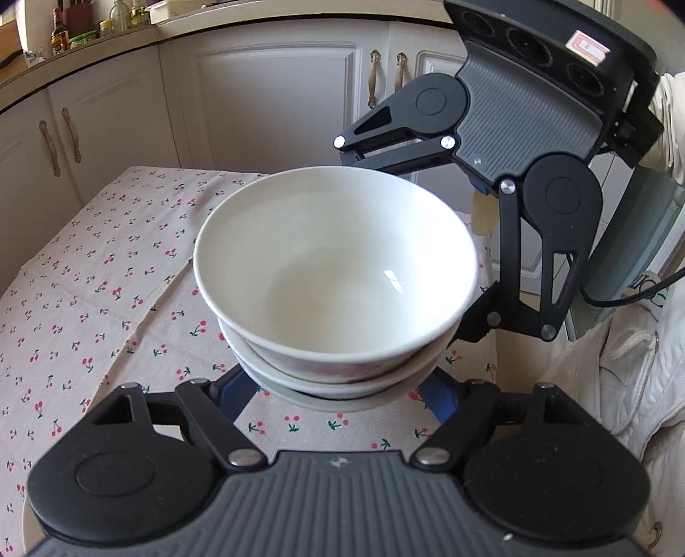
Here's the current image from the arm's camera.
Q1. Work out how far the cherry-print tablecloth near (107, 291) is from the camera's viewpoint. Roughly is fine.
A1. It's 28 cm away.

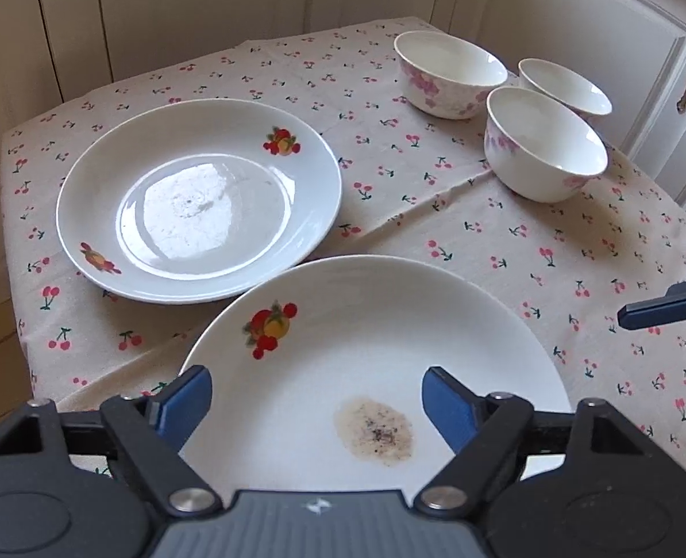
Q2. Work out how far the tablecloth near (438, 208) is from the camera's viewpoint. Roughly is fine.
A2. It's 30 cm away.

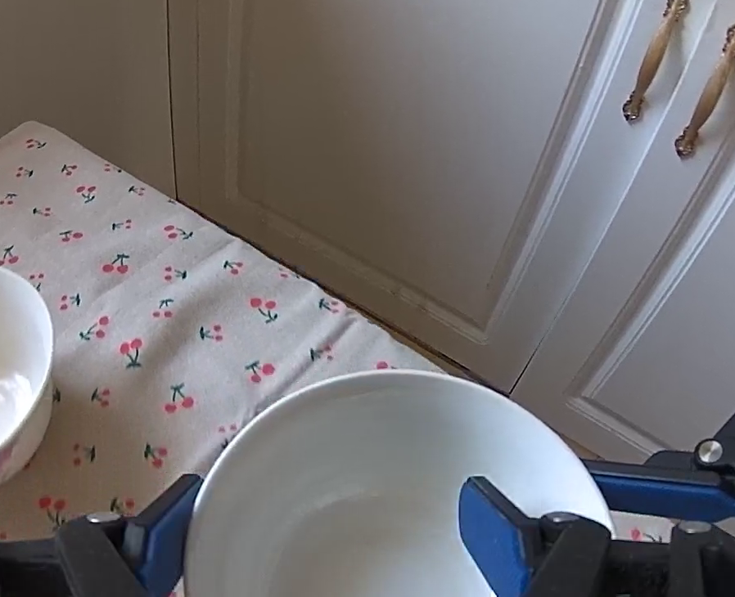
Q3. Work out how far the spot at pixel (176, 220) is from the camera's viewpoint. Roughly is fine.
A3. It's 36 cm away.

